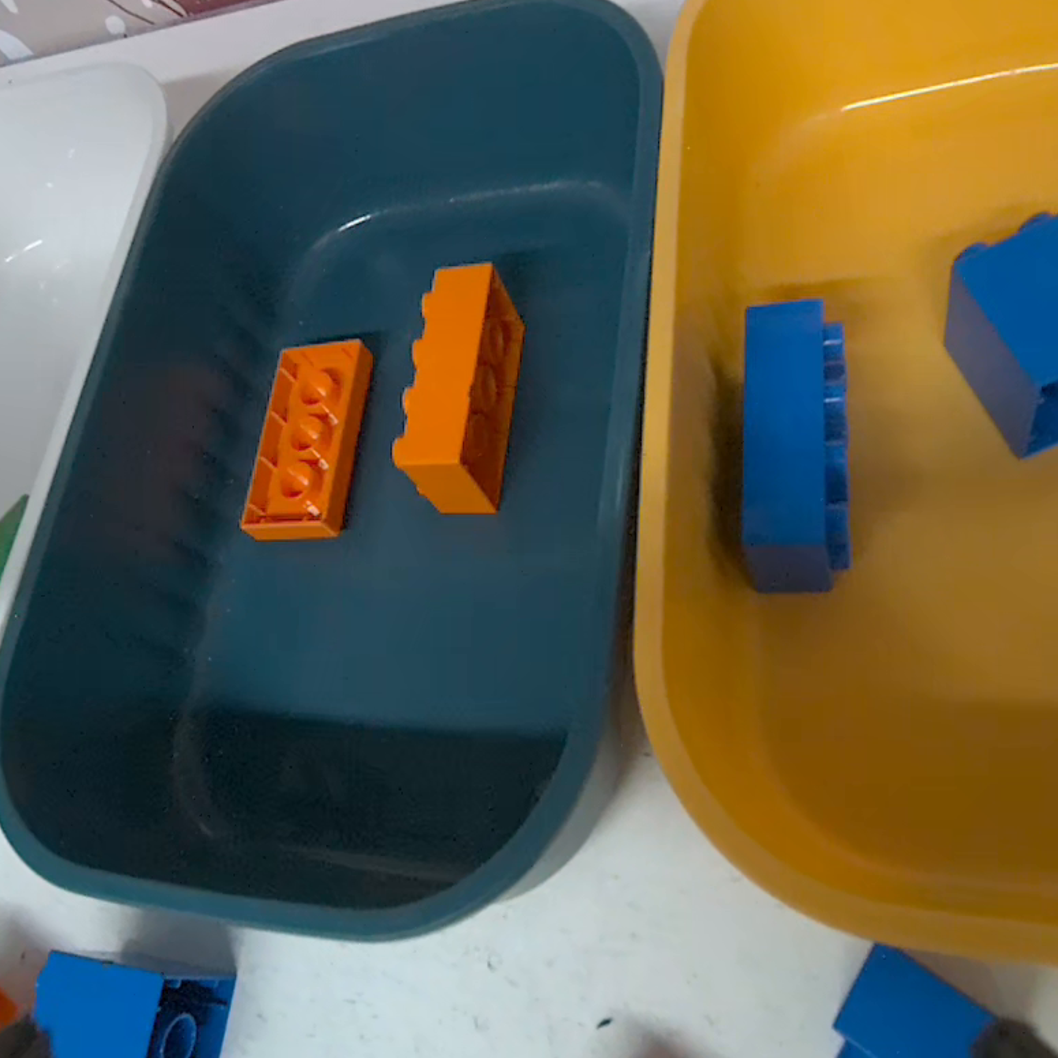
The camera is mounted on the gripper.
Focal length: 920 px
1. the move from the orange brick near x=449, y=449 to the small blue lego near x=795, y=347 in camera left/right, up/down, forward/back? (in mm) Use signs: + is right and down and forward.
(88, -22, -24)
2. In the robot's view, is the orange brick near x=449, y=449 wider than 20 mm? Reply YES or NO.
YES
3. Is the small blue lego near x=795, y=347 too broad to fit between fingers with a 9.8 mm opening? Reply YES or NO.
YES
